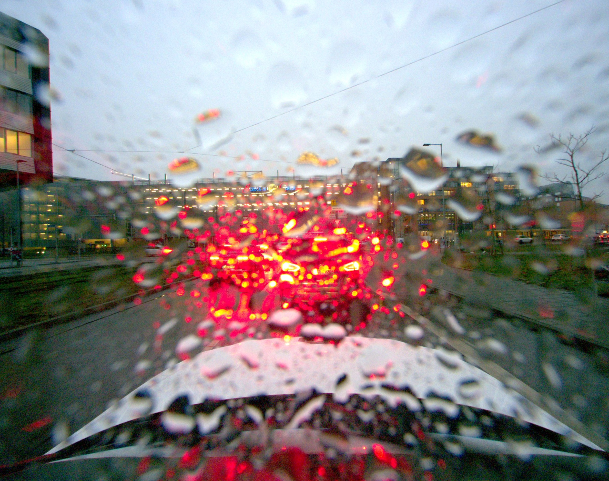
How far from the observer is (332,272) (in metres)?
5.16

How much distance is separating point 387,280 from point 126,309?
8.23 meters

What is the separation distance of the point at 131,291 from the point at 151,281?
195 centimetres

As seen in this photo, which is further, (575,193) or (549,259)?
(549,259)

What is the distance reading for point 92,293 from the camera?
7.47 meters

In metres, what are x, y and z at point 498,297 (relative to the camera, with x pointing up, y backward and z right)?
(-1.36, -5.82, 4.73)

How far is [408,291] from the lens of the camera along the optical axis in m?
7.55

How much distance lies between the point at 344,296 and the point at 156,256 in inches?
1372

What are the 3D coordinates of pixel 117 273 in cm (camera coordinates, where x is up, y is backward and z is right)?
(-172, -1365, -989)

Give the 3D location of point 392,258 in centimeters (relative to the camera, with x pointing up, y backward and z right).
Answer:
(-127, -1733, 623)

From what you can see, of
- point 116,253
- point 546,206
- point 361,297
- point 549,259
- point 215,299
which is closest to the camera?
point 361,297

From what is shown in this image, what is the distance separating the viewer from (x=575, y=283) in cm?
652

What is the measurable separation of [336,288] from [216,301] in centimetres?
683

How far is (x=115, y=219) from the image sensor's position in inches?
1395

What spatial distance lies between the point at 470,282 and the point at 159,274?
13244 mm

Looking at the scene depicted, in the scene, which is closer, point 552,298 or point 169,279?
point 552,298

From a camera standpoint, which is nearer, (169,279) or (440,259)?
(169,279)

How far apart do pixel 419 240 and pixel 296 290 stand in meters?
68.4

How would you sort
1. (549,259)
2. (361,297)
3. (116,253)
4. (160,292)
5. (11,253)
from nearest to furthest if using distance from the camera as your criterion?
(361,297)
(160,292)
(549,259)
(11,253)
(116,253)

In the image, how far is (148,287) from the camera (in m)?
8.45

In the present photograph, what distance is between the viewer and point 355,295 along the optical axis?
516 cm

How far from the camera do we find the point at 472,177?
47.1 ft

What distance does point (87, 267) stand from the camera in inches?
759
